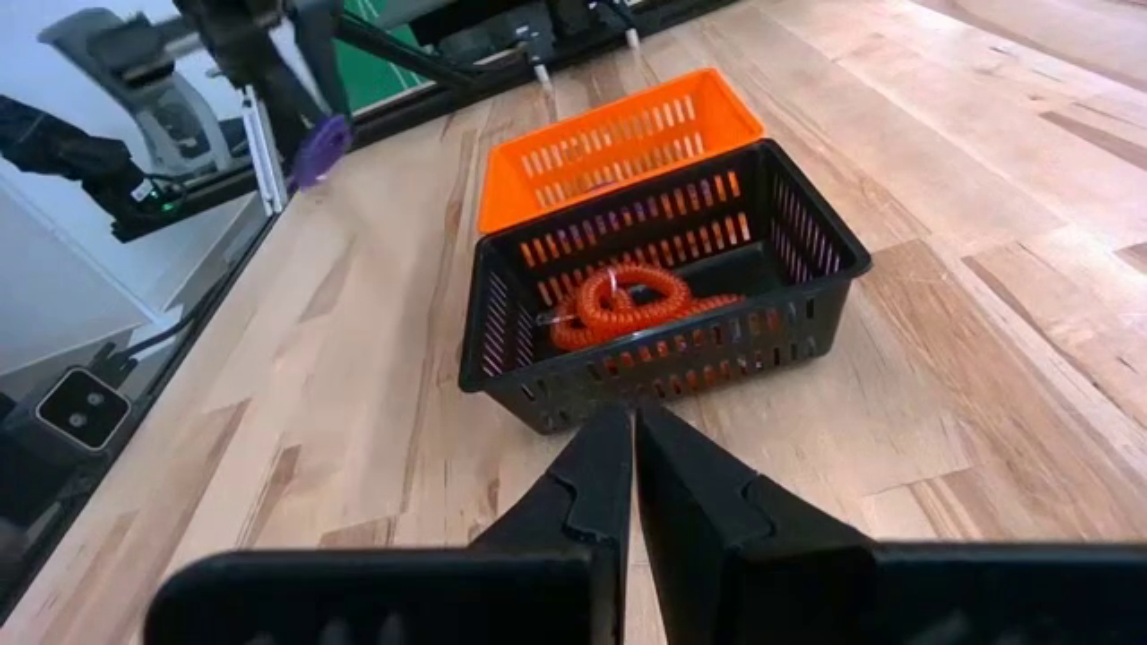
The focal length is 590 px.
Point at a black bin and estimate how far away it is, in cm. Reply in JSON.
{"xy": [730, 221], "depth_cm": 29.6}
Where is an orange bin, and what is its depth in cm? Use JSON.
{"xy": [683, 122], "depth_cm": 37.5}
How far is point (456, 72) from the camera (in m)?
0.66
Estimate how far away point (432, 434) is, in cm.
28.4
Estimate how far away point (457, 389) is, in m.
0.30
